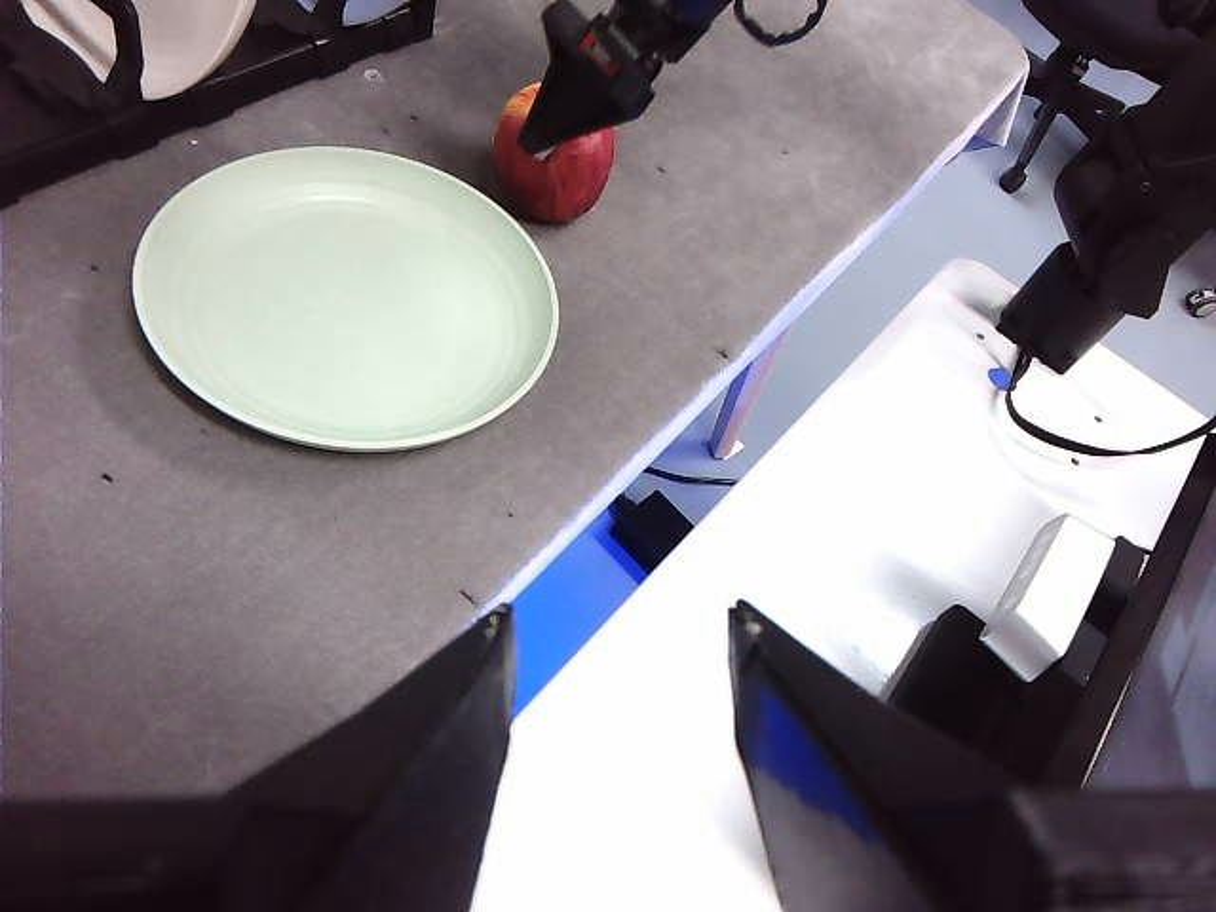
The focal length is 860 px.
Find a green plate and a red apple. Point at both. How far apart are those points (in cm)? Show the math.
Green plate: pixel (339, 295), depth ≈ 44.1 cm
Red apple: pixel (555, 185), depth ≈ 49.4 cm
Offset in the image plane ≈ 12.9 cm
Depth offset = 49.4 - 44.1 = 5.3 cm
Total distance = sqrt(offset in the image plane^2 + depth offset^2) = sqrt(12.9^2 + 5.3^2) = 13.9 cm
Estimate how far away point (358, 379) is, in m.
0.418
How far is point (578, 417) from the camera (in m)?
0.449
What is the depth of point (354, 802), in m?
0.078
